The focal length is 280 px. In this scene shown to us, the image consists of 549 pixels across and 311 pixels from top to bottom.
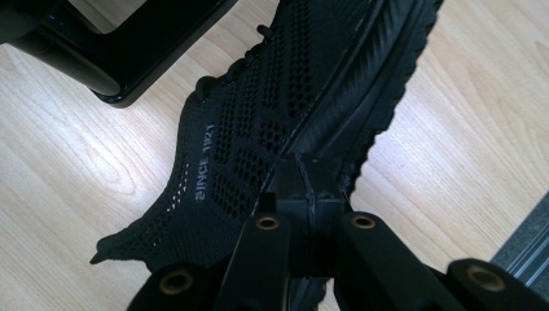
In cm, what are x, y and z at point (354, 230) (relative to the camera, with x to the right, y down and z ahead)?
(2.0, 1.8, 6.9)

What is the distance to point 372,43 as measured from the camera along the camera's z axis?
0.110m

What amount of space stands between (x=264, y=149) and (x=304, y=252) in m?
0.049

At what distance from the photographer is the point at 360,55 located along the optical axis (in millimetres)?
112

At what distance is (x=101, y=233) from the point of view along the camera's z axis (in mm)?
191

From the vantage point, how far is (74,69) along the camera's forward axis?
146 mm

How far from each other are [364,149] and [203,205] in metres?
0.079

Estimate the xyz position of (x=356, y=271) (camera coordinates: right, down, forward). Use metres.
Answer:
(0.018, 0.025, 0.061)

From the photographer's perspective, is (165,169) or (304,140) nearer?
(304,140)

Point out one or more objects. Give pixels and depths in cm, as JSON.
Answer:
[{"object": "black knit shoe", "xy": [259, 123], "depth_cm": 12.9}]

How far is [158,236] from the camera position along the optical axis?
14.3cm

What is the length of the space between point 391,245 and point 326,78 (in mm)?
76

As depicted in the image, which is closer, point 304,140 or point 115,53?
point 304,140

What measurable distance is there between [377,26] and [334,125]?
4.2 centimetres

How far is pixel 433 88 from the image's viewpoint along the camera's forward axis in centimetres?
21.1

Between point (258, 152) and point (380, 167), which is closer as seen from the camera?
point (258, 152)

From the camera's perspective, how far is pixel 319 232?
0.255ft

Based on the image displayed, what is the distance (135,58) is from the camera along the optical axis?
7.45 inches
